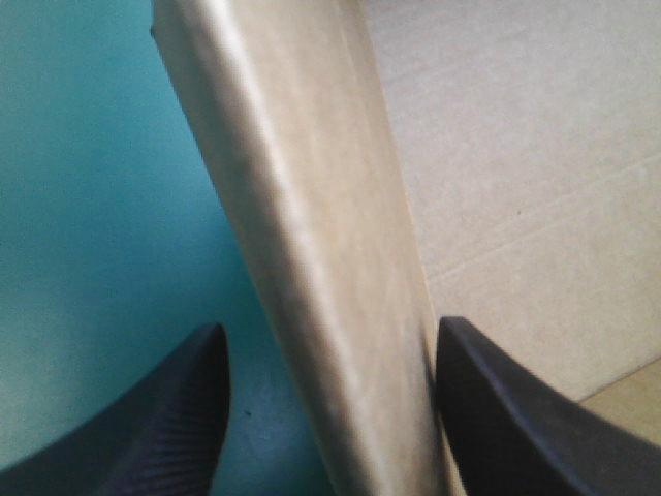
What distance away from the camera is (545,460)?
6.4 centimetres

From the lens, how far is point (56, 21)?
293mm

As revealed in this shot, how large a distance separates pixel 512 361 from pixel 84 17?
0.302 metres

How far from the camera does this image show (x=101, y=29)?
0.975 ft

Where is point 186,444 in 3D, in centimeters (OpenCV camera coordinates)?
(-2.5, 3.9, 9.0)

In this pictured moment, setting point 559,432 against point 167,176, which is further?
point 167,176

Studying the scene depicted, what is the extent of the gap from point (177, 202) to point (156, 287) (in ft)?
0.162

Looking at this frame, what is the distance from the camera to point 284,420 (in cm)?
28.8

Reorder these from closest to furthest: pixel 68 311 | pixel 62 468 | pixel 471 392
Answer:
pixel 62 468 → pixel 471 392 → pixel 68 311

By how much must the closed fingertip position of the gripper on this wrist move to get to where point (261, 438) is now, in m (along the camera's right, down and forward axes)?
(-0.038, 0.088, 0.164)

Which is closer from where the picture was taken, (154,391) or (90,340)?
(154,391)

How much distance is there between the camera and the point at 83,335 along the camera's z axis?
27.6 centimetres

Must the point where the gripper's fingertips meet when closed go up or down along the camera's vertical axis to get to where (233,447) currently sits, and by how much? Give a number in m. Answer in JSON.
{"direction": "down", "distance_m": 0.092}

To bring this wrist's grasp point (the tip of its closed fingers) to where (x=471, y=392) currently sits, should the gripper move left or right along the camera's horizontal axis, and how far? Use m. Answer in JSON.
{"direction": "right", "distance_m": 0.025}

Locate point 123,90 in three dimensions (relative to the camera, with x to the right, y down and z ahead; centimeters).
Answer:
(-11.7, -7.6, 29.5)

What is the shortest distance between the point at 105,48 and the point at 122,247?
11.6cm

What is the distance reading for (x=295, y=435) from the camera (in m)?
0.288

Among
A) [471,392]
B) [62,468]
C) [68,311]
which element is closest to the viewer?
[62,468]

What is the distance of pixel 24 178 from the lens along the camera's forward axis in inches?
11.05

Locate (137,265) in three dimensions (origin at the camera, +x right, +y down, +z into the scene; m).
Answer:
(-0.105, 0.024, 0.285)

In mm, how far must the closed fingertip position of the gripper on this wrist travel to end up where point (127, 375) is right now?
198

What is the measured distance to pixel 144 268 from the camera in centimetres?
28.5

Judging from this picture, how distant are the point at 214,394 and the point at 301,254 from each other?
0.050 metres

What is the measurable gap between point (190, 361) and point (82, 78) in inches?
9.85

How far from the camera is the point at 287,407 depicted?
0.289m

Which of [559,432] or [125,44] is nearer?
[559,432]
